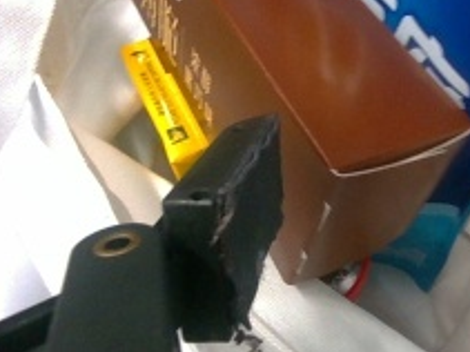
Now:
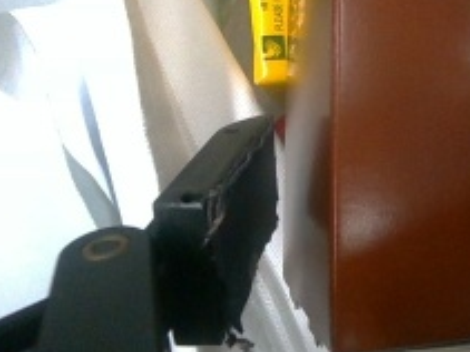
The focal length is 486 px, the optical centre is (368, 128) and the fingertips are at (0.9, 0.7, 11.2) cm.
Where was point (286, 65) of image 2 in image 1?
[191, 143]
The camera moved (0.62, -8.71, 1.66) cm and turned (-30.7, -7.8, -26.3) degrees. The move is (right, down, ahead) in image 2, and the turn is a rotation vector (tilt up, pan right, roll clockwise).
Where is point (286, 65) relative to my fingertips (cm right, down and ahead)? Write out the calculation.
Match in image 1: (191, 143)
Lens distortion: small
Corrected for the turn = (191, 143) rotated by (30.7, 7.8, 26.3) degrees = (316, -208)
Parallax in y = -208 - 65 = -273 px
Pixels from centre = -208 - 128 = -336 px
Depth = (focal length × move down - pixels from centre × move ahead) / parallax = (486 × (-8.71) - (-336) × 1.66) / (-273) = (-4233.06 - (-557.76)) / (-273) = -3675.3 / (-273) = 13.5 cm
Right of the camera = (x - centre x) × depth / focal length = (286 - 368) × 13.5 / 486 = -2.3 cm
Down from the camera = (y - centre y) × depth / focal length = (65 - 128) × 13.5 / 486 = -1.8 cm
Offset = (right, down, depth) - fingertips = (-2.3, -1.8, 13.5) - (0.9, 0.7, 11.2) = (-3.2, -2.5, 2.3) cm
Between the fingers? no
